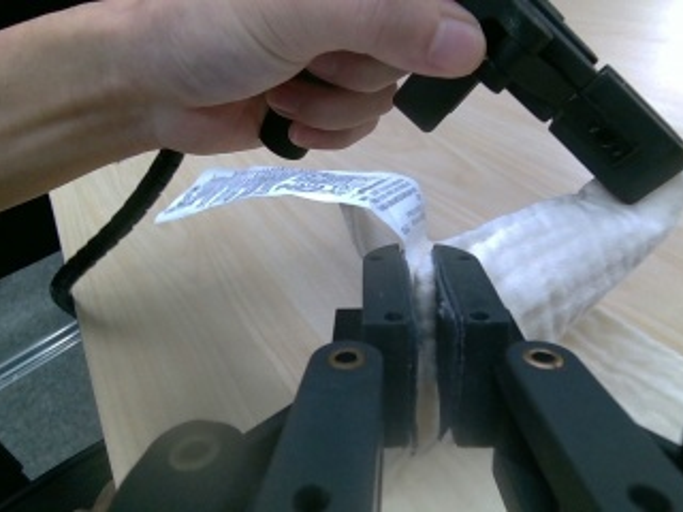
Operator: Point (18,278) is how far from the camera? No need to be exact. Spell it out.
Robot: one hundred forty-nine centimetres
Operator: Point (75,80) is how far from the camera? No need to be exact. Spell it out.
Robot: seventeen centimetres
Operator: Point (67,291) is how far from the camera? No need to be exact. Spell it out.
Robot: thirty centimetres
Operator: Point (310,24) is how far from the camera? No need to be exact. Spell it out.
Robot: thirteen centimetres
Operator: Point (590,135) is how far from the camera? No need to be exact. Spell it out.
Robot: fourteen centimetres
Operator: Point (54,329) is how far from the camera? No need to be exact. Spell it out.
Robot: one hundred twenty-eight centimetres
Operator: How far away does point (308,250) sit from the point where this was shot? No need to be exact. Spell it out.
Robot: twenty-nine centimetres
